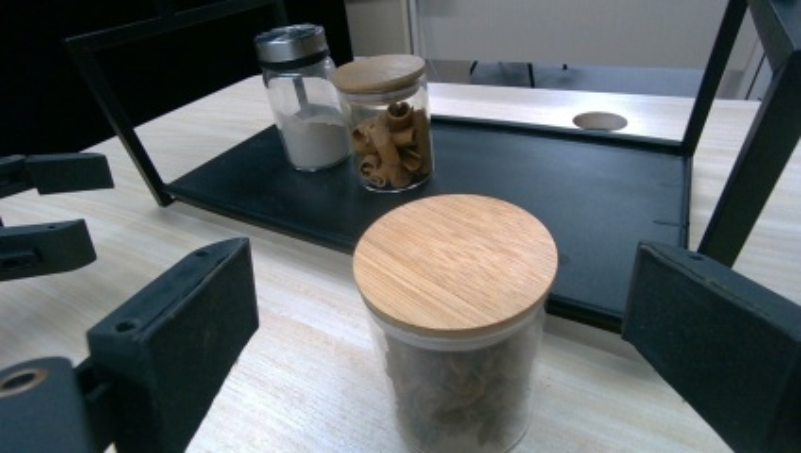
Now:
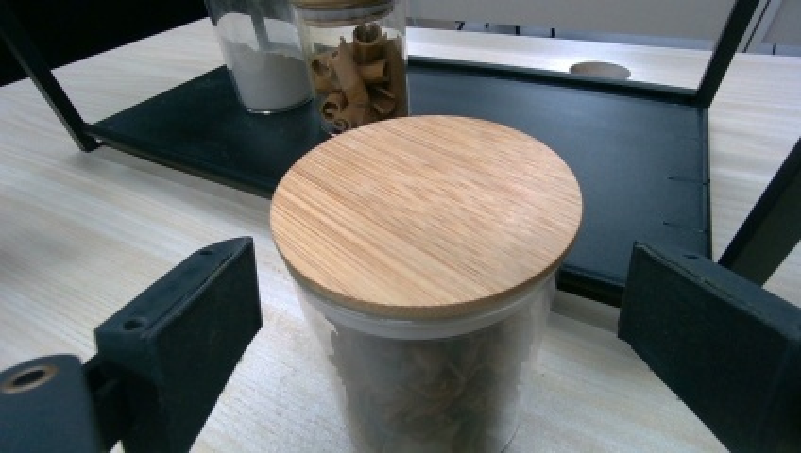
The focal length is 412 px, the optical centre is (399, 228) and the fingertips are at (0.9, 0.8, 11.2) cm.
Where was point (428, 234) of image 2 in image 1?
[457, 284]
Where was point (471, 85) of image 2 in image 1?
[485, 140]
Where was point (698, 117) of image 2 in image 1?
[682, 166]
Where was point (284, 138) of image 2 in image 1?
[328, 192]
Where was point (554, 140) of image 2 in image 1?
[557, 190]
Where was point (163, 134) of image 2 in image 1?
[227, 191]
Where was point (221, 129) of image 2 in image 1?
[275, 185]
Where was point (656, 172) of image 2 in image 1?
[643, 217]
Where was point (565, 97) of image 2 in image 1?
[568, 149]
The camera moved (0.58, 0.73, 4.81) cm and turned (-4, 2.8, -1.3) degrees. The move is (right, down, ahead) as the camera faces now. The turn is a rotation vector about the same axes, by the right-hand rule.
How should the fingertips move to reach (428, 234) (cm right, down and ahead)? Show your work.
Same point in image 1: (457, 284)
Lens distortion: small
With the camera's turn undone = (457, 284) rotated by (4, -2.8, 1.3) degrees = (435, 256)
Parallax in y = 256 − 234 = 22 px
Pixels from centre = 256 − 228 = 28 px
Depth = (focal length × move down − pixels from centre × move ahead) / parallax = (412 × 0.73 − 28 × 4.81) / 22 = (300.76 − 134.68) / 22 = 166.08 / 22 = 7.5 cm
Right of the camera = (x − centre x) × depth / focal length = (428 − 399) × 7.5 / 412 = 0.5 cm
Down from the camera = (y − centre y) × depth / focal length = (234 − 228) × 7.5 / 412 = 0.1 cm
Offset = (right, down, depth) − fingertips = (0.5, 0.1, 7.5) − (0.9, 0.8, 11.2) = (-0.4, -0.7, -3.7) cm
If I closed now, would that point be between the fingertips? maybe
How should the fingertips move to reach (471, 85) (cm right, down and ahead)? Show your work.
Same point in image 1: (485, 140)
Lens distortion: small
With the camera's turn undone = (485, 140) rotated by (4, -2.8, 1.3) degrees = (468, 112)
Parallax in y = 112 − 85 = 27 px
Pixels from centre = 112 − 228 = -116 px
Depth = (focal length × move down − pixels from centre × move ahead) / parallax = (412 × 0.73 − (-116) × 4.81) / 27 = (300.76 − (-557.96)) / 27 = 858.72 / 27 = 31.8 cm
Right of the camera = (x − centre x) × depth / focal length = (471 − 399) × 31.8 / 412 = 5.6 cm
Down from the camera = (y − centre y) × depth / focal length = (85 − 228) × 31.8 / 412 = -11.0 cm
Offset = (right, down, depth) − fingertips = (5.6, -11.0, 31.8) − (0.9, 0.8, 11.2) = (4.7, -11.8, 20.6) cm
If I closed now, would that point be between the fingertips? no
